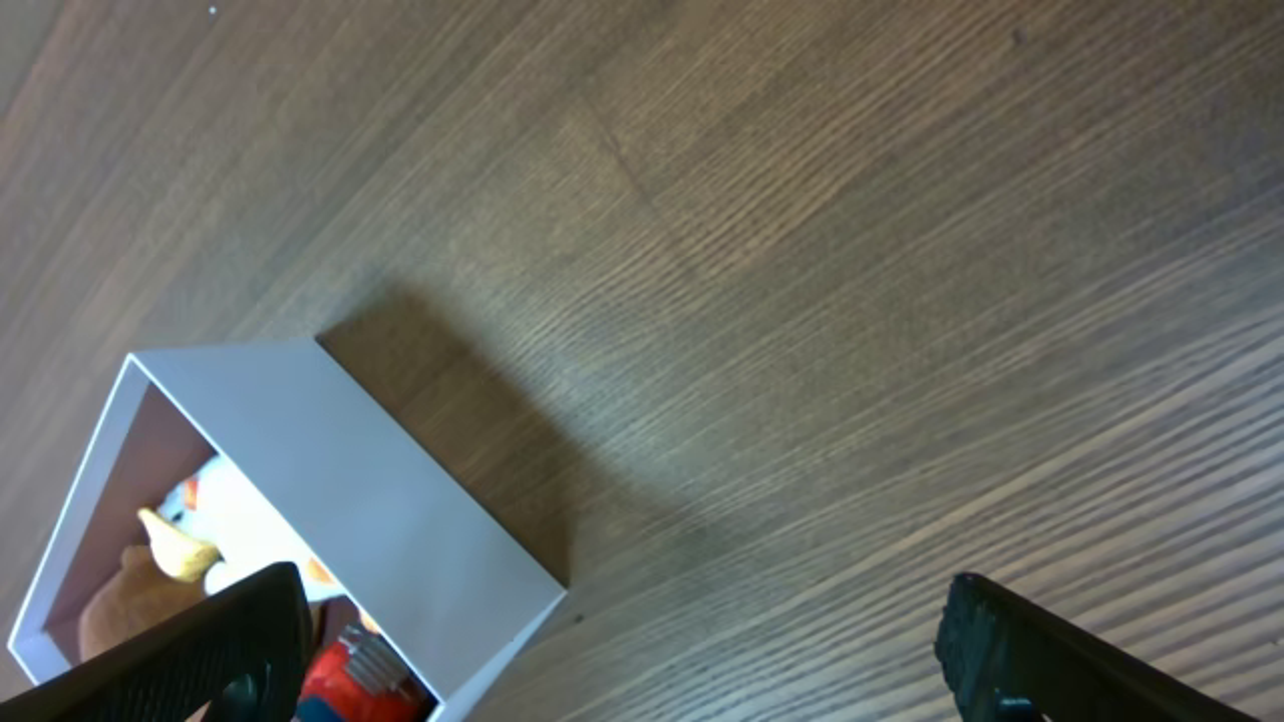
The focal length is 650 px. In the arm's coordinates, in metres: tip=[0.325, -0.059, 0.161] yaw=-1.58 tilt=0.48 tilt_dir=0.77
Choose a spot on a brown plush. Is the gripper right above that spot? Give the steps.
Brown plush: pixel (141, 598)
Where the gripper would land: (788, 407)
Error right in the picture ~ -0.297 m
Error up in the picture ~ -0.104 m
Picture right, in the arm's axes = (cos(yaw), sin(yaw)) = (cos(-1.58), sin(-1.58)) = (-0.009, -1.000)
Picture up, in the arm's axes = (-sin(yaw), cos(yaw)) = (1.000, -0.009)
Move = error right * picture right + error up * picture up = -0.297 * (-0.009, -1.000) + (-0.104) * (1.000, -0.009) = (-0.101, 0.298) m
New position = tip + move = (0.325, -0.059) + (-0.101, 0.298) = (0.224, 0.239) m
Distance to move = sqrt((-0.101)**2 + 0.298**2) = 0.315 m
Lined up (within 0.02 m)? 0.315 >= 0.02, so no
